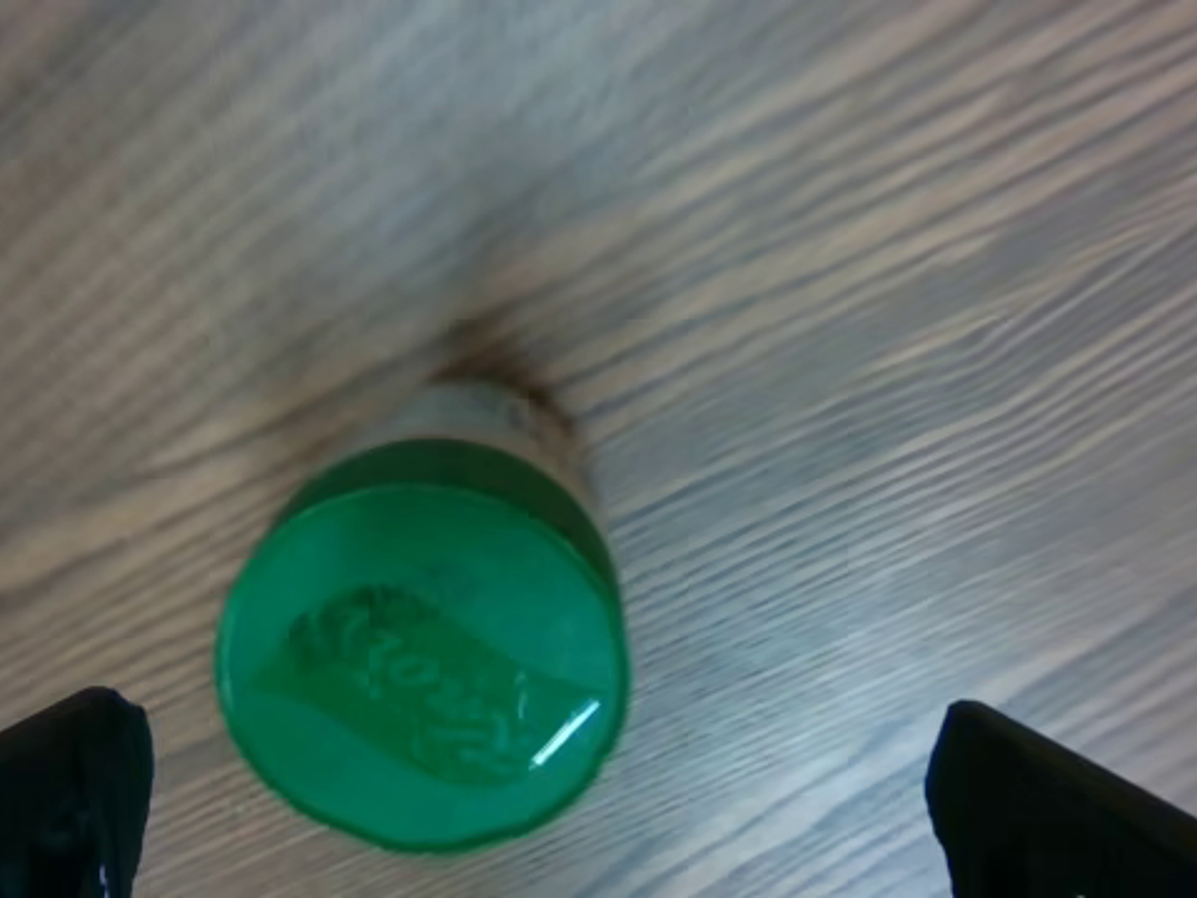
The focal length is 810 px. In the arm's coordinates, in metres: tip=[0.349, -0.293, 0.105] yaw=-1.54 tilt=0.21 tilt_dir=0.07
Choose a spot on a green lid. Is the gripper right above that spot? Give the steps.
Green lid: pixel (422, 642)
Going straight down, the gripper lands at: (527, 634)
Error right in the picture: about -0.015 m
Error up in the picture: about -0.002 m
Picture right, in the arm's axes = (cos(yaw), sin(yaw)) = (cos(-1.54), sin(-1.54)) = (0.031, -1.000)
Picture up, in the arm's axes = (-sin(yaw), cos(yaw)) = (1.000, 0.031)
Move = error right * picture right + error up * picture up = -0.015 * (0.031, -1.000) + (-0.002) * (1.000, 0.031) = (-0.002, 0.015) m
New position = tip + move = (0.349, -0.293) + (-0.002, 0.015) = (0.347, -0.278) m
Length of the move = sqrt((-0.002)^2 + 0.015^2) = 0.015 m
Lined up (within 0.02 m)? 0.015 < 0.02, so yes
